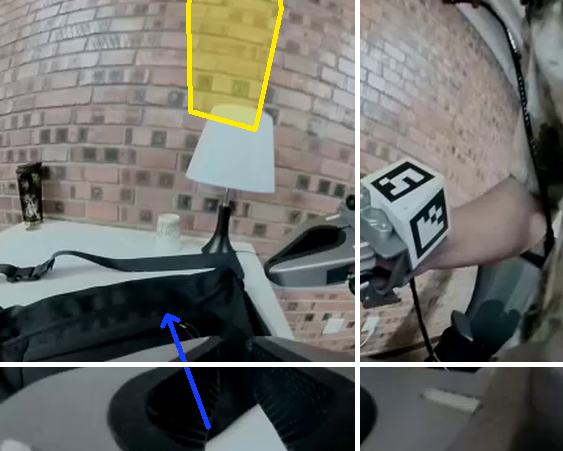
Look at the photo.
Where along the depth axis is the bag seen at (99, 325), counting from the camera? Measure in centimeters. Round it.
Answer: 14 cm
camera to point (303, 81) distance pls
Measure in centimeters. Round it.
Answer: 56 cm
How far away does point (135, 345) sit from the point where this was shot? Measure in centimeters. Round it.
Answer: 14 cm
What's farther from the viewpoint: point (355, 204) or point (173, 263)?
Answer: point (173, 263)
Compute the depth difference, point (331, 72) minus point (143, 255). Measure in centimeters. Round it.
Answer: 19 cm
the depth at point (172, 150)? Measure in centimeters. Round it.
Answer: 49 cm
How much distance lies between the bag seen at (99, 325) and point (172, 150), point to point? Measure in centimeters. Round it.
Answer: 49 cm
